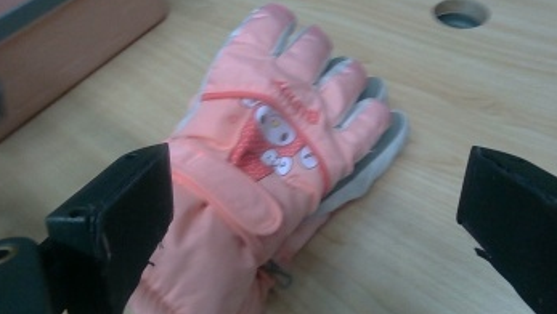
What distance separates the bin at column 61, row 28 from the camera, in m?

roughly 0.304 m

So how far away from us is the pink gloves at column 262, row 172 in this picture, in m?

roughly 0.176 m

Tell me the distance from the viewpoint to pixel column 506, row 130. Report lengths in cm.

roughly 24.9 cm

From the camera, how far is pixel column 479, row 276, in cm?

roughly 19.8 cm

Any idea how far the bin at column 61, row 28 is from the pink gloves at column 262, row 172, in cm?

roughly 25.5 cm

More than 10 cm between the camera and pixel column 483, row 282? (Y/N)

Y

